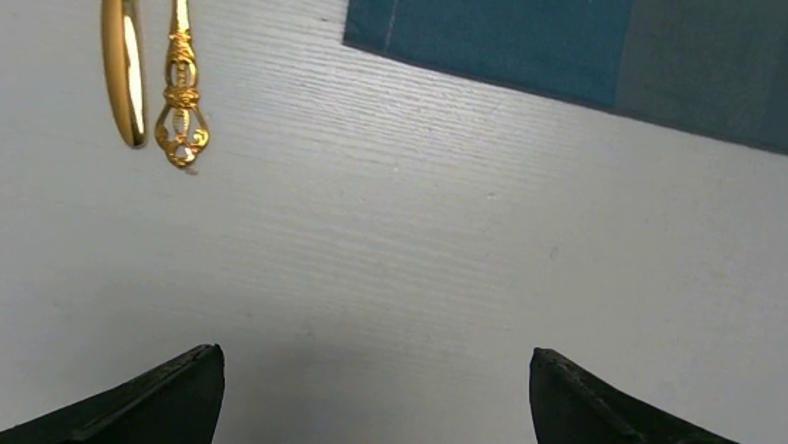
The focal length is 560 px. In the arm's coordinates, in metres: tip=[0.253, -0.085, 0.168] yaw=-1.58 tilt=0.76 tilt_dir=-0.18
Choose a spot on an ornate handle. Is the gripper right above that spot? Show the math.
Ornate handle: pixel (181, 128)
Going straight down, the gripper lands at: (339, 287)
Offset right in the image ≈ -0.079 m
Offset up in the image ≈ 0.081 m
Image right, in the arm's axes = (cos(yaw), sin(yaw)) = (cos(-1.58), sin(-1.58)) = (-0.009, -1.000)
Image up, in the arm's axes = (-sin(yaw), cos(yaw)) = (1.000, -0.009)
Move = offset right × image right + offset up × image up = -0.079 × (-0.009, -1.000) + 0.081 × (1.000, -0.009) = (0.082, 0.078) m
Goal = tip + move = (0.253, -0.085) + (0.082, 0.078) = (0.335, -0.007) m
Distance to move = √(0.082² + 0.078²) = 0.113 m
Lined up (within 0.02 m)? 0.113 ≥ 0.02, so no
